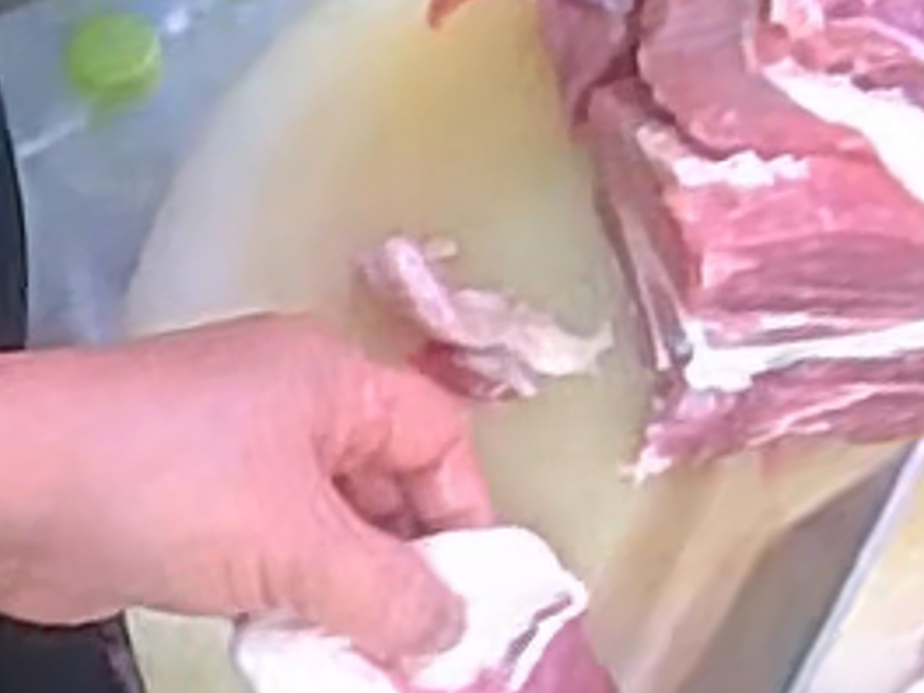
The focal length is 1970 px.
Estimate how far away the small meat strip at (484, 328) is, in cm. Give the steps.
Edge pixels: (370, 251), (583, 375)
True size ≈ 6.4 cm
Size in pixels = √((583 − 370)² + (375 − 251)²) = 246 px
Distance from the camera = focal length × true size / size in pixels = 1970 × 6.4 / 246 = 51.3 cm
